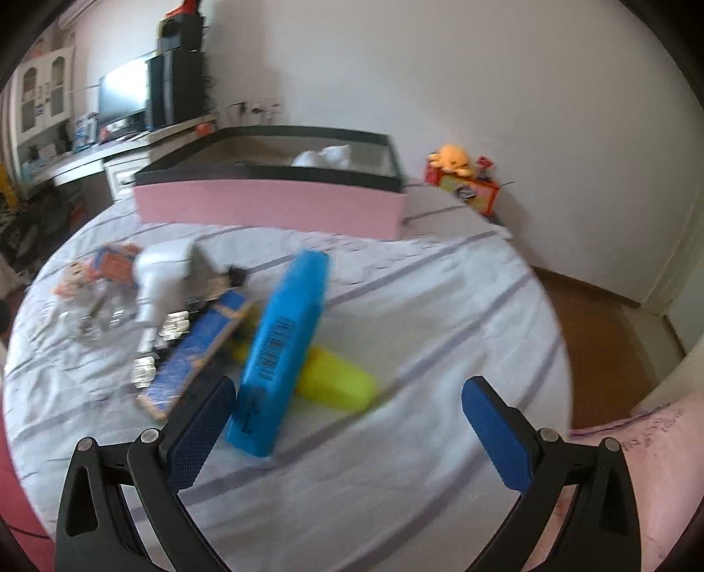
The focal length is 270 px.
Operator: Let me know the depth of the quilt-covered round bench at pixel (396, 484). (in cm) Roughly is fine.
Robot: Its depth is about 9 cm.
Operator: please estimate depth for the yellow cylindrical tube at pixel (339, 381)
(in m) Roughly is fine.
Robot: I'd estimate 0.12 m.
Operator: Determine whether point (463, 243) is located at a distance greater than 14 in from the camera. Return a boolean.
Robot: False
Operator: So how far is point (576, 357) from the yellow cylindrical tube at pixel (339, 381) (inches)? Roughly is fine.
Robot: It's about 62 in.
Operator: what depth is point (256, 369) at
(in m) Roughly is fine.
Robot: The depth is 0.10 m.
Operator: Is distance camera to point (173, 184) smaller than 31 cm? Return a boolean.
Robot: True
